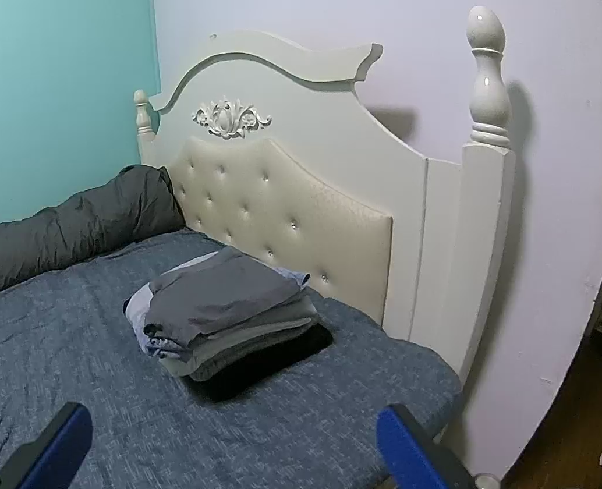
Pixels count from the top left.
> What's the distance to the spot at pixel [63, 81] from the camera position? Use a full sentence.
From the lens, the spot at pixel [63, 81] is about 115.3 centimeters away.
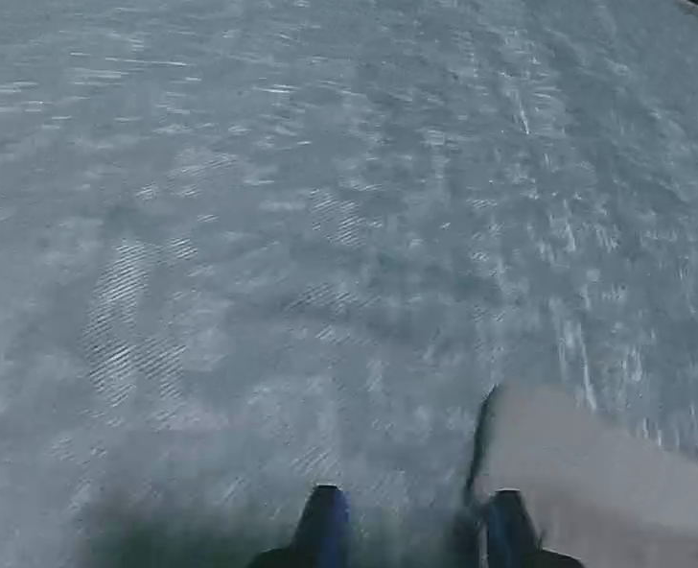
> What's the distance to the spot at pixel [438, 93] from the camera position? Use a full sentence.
From the lens, the spot at pixel [438, 93] is about 25.0 centimeters away.
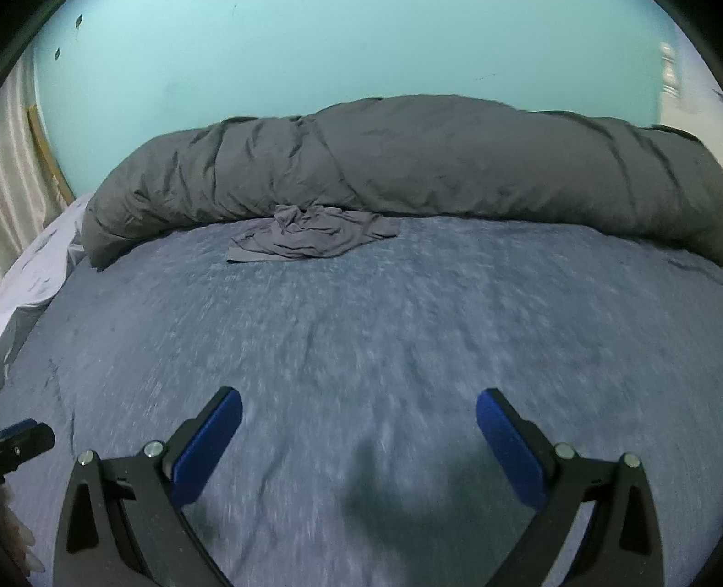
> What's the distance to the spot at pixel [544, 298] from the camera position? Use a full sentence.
From the lens, the spot at pixel [544, 298] is about 30.5 centimeters away.
